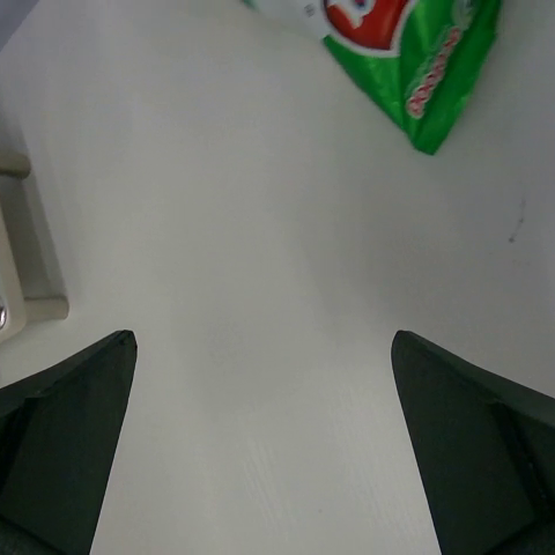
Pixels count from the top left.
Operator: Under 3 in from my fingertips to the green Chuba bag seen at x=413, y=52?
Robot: No
